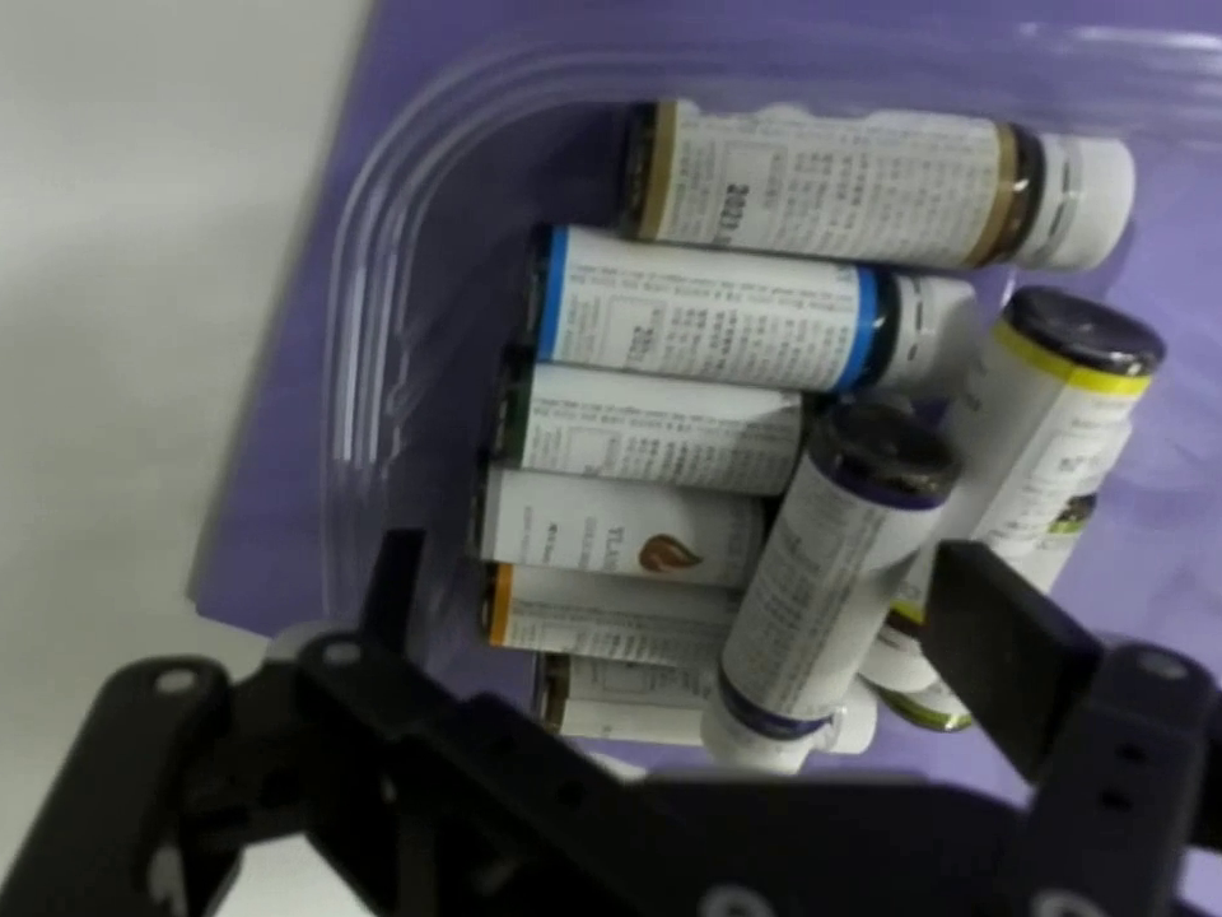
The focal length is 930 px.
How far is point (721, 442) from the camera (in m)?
0.171
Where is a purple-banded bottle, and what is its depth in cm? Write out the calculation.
Position in the image: (821, 586)
Edges: (758, 562), (885, 614)
Apparent span = sqrt((885 - 758)**2 + (614 - 562)**2) = 137 px
Physical span ~ 2.3 cm
Distance from the camera = focal length * physical span / apparent span = 930 * 2.3 / 137 = 15.6 cm
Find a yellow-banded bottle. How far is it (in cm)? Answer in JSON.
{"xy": [1030, 434], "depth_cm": 14.7}
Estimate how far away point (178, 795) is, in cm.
9.1
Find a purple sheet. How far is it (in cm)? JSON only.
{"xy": [262, 562], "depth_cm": 23.2}
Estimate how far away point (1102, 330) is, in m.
0.143
